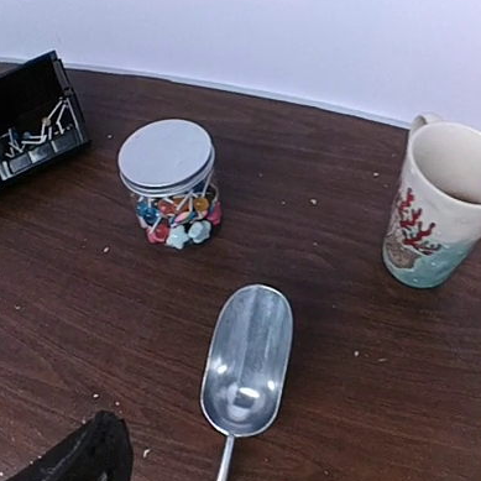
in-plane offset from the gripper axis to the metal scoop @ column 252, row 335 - 3.6 centimeters left, 11.3 centimeters down
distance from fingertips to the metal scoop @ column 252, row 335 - 21.2 centimeters
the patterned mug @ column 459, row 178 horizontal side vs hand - right
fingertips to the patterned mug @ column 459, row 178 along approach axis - 26.9 centimeters
